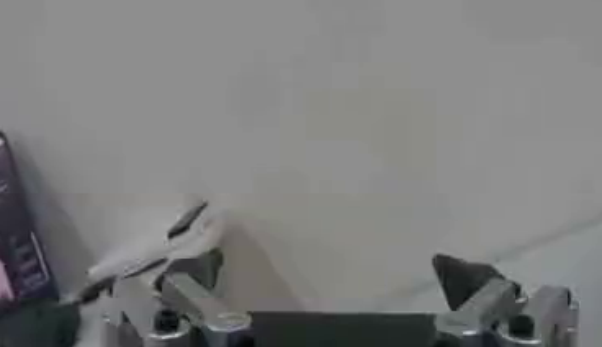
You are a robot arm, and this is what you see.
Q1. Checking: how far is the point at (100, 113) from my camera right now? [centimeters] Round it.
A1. 73 cm.

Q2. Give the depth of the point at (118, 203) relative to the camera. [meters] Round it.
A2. 0.77 m.

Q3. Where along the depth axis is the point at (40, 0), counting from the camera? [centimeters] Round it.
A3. 70 cm.

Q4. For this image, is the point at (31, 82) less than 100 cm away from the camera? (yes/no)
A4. Yes.

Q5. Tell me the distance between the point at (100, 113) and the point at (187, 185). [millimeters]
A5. 154 mm.

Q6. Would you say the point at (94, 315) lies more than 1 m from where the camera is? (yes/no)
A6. No.

